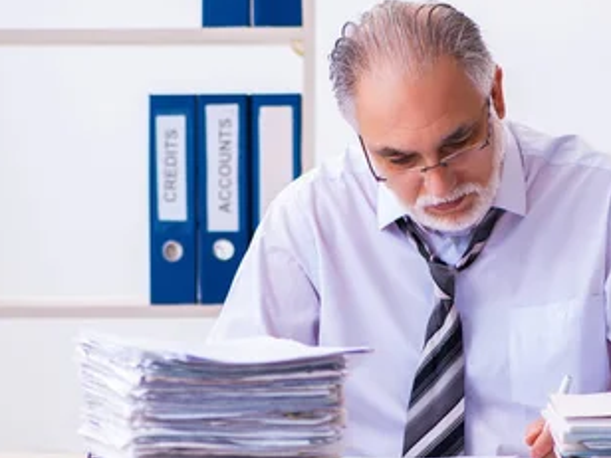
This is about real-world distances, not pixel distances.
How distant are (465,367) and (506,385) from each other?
0.24 ft

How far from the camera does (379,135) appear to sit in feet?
6.95

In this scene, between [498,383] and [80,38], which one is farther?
[80,38]

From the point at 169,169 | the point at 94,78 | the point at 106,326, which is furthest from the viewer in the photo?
the point at 94,78

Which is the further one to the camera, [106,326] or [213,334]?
[106,326]

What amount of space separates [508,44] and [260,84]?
2.49 ft

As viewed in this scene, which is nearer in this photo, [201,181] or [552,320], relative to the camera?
[552,320]

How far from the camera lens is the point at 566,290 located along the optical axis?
7.62 feet

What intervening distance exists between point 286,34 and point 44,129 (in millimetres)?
1872

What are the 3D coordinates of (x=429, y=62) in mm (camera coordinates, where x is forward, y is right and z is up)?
(2089, 162, 218)

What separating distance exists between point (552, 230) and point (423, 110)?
368mm

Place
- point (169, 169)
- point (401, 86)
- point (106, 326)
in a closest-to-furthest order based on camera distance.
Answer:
point (401, 86), point (169, 169), point (106, 326)

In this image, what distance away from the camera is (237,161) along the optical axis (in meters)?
2.84

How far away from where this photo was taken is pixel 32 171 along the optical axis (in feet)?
15.1

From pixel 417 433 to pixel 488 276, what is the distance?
262 millimetres

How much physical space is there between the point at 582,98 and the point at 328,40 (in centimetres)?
78

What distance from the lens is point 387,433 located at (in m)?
2.35

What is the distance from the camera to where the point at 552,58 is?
4.76 metres

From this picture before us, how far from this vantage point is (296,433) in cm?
160

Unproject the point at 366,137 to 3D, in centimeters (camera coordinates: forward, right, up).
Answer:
(215, 8, 12)

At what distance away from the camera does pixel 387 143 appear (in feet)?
6.96

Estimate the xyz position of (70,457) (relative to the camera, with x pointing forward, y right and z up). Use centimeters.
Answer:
(198, -29, -28)

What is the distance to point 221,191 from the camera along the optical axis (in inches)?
112
